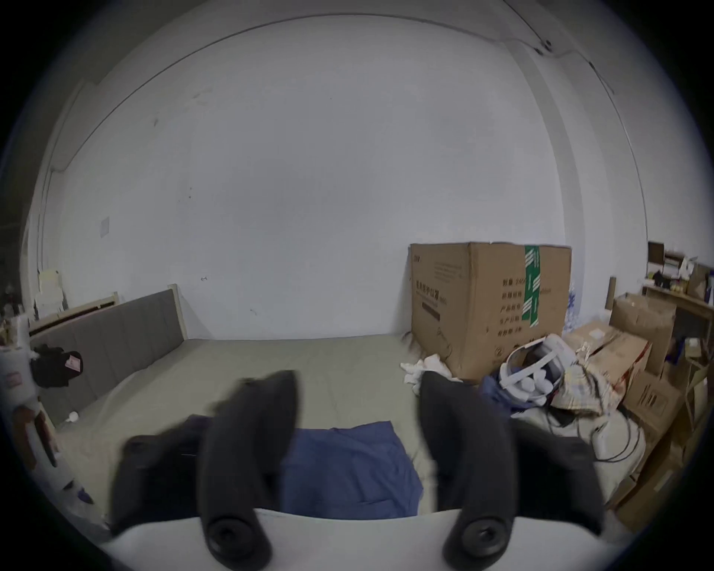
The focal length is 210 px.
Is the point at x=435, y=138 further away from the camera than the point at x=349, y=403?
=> yep
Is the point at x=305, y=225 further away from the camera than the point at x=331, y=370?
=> yep
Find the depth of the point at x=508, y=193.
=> about 43.1 in
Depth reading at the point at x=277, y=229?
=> about 42.7 in
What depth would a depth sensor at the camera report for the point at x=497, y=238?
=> about 45.3 in
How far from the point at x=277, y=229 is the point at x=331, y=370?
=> about 30.6 in
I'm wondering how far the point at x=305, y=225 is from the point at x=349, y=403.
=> about 34.8 in
